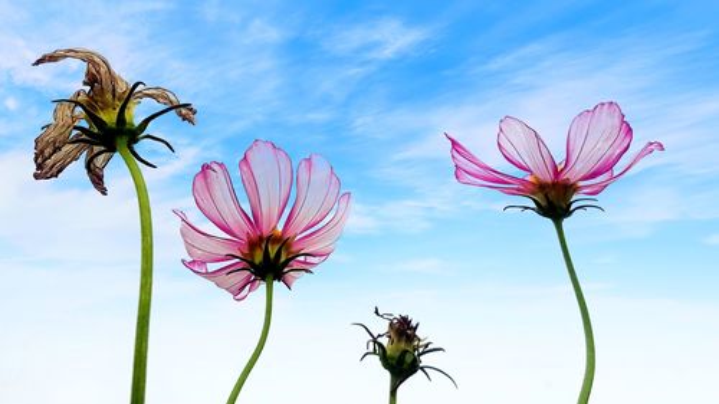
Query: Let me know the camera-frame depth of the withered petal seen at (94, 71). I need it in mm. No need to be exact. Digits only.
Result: 387
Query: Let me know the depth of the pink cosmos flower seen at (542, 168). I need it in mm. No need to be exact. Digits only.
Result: 413
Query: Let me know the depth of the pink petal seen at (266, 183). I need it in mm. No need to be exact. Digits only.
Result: 397
